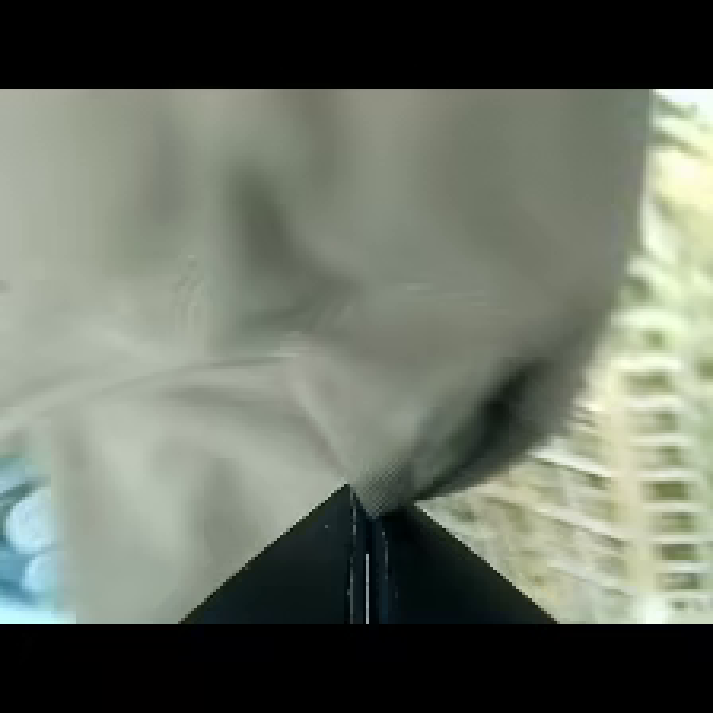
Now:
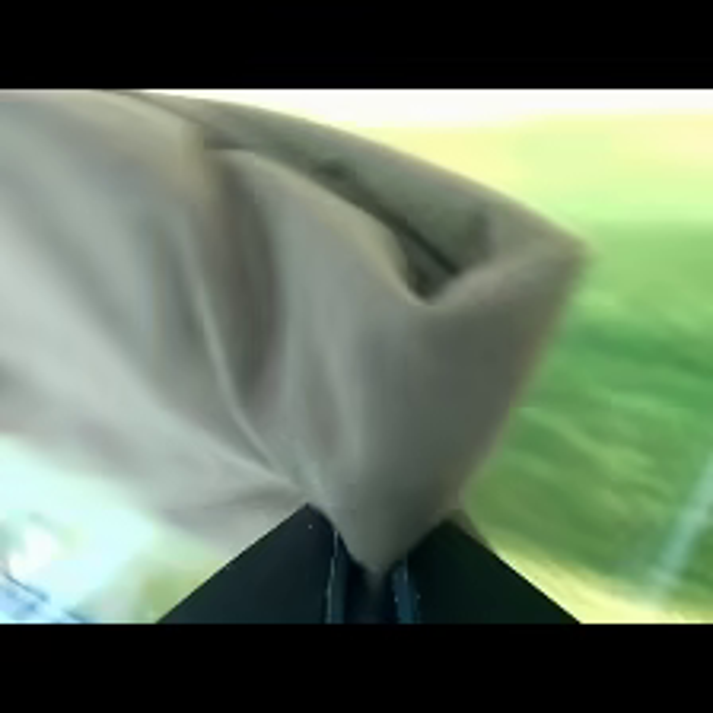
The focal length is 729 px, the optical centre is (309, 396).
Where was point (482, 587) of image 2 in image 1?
on the gripper
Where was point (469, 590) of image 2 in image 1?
on the gripper
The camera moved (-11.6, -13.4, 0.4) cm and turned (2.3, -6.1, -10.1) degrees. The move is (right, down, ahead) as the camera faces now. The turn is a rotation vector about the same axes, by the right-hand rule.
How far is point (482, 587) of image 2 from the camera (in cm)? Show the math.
Same point in image 1: it moves with the camera, so can't triangulate
Depth by eye ≈ 11.1 cm
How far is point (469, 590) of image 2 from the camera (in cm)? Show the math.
Same point in image 1: it moves with the camera, so can't triangulate
Depth by eye ≈ 10.9 cm
